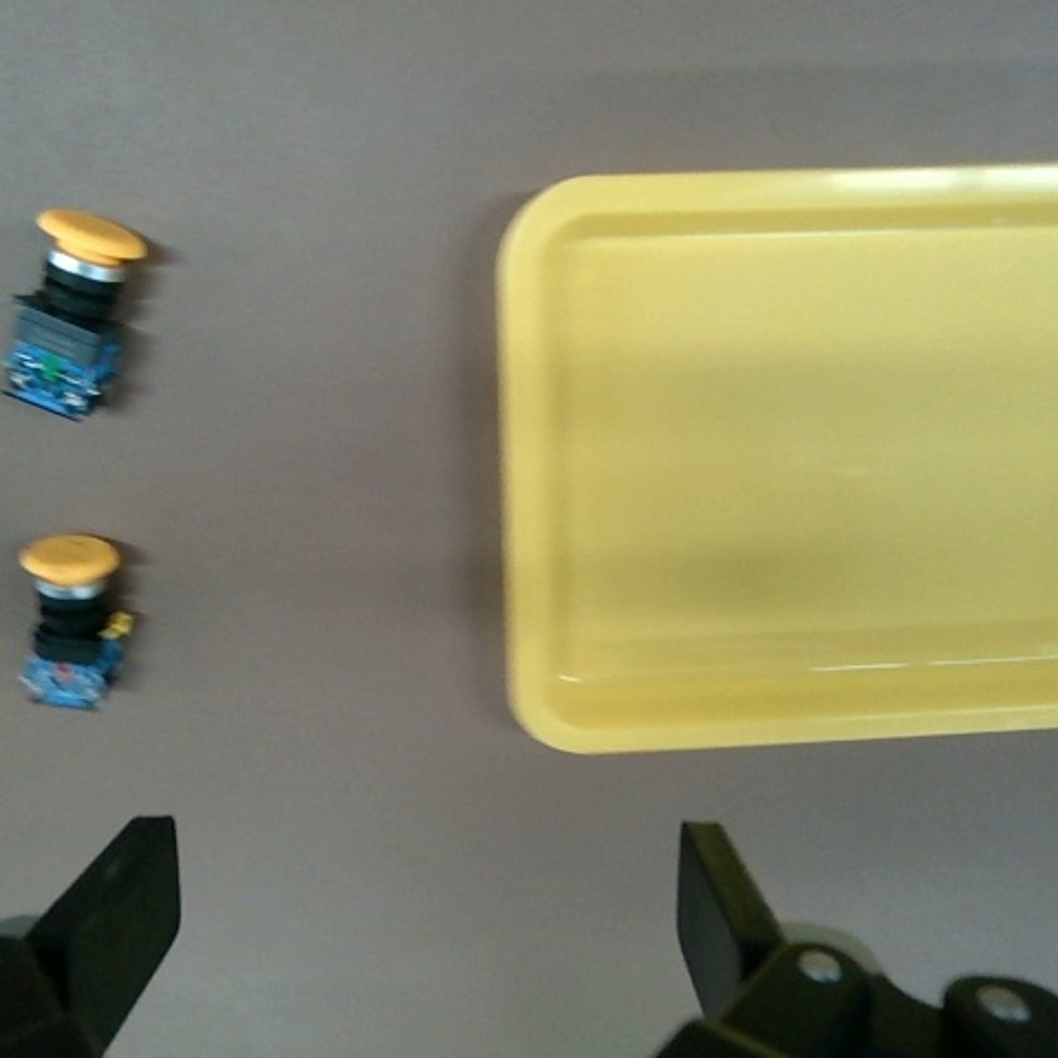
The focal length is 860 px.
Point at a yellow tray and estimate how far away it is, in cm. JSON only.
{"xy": [536, 441], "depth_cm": 36.5}
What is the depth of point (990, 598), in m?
0.432
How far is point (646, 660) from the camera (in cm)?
43.6
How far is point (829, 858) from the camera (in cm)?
47.9
